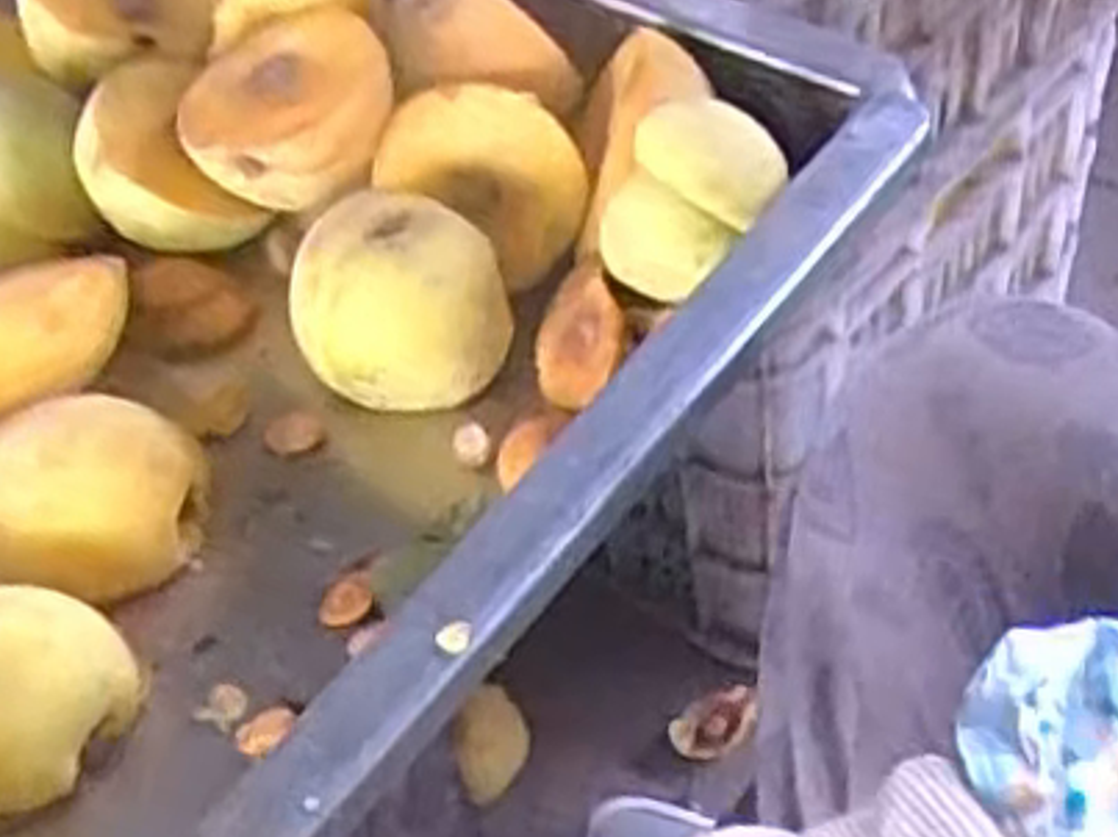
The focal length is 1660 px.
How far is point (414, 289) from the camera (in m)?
0.465
